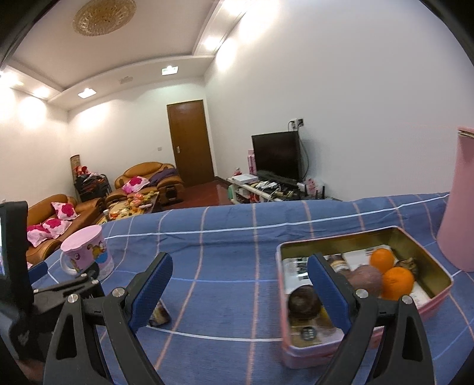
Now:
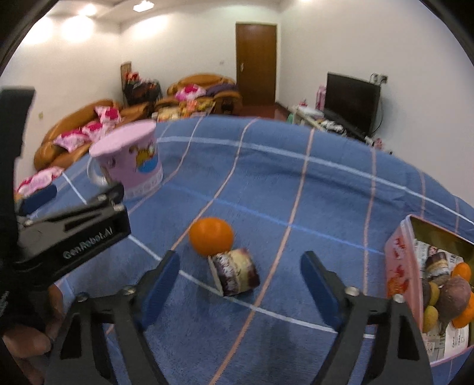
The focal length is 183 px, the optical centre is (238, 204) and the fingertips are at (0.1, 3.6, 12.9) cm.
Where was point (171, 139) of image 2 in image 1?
[115, 237]
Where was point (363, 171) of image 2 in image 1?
[244, 226]
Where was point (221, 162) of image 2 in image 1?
[149, 249]
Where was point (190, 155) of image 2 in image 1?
[129, 247]
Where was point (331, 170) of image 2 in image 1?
[220, 235]
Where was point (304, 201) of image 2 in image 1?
[205, 262]
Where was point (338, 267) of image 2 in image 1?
[232, 299]
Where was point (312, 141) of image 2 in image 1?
[205, 218]
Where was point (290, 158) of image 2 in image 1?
[190, 235]
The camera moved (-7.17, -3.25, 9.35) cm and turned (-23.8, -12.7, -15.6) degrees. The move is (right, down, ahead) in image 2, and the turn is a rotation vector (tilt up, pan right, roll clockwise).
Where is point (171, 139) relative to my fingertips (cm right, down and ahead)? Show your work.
Same point in image 1: (115, 237)
Lens distortion: too large to triangulate
Depth: about 29.4 cm
Right of the camera: about -12.0 cm
Down from the camera: about -11.4 cm
Offset = (right, down, depth) - fingertips = (-12.0, -11.4, 29.4) - (0.1, 3.6, 12.9) = (-12.1, -15.0, 16.5) cm
Would the fingertips close on that exact spot? no
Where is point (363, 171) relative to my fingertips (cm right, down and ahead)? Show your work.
Same point in image 1: (244, 226)
Lens distortion: too large to triangulate
Depth: about 18.2 cm
Right of the camera: about 15.3 cm
Down from the camera: about -4.0 cm
Offset = (right, down, depth) - fingertips = (15.3, -4.0, 18.2) - (0.1, 3.6, 12.9) = (15.2, -7.6, 5.3) cm
Would the fingertips close on that exact spot? no
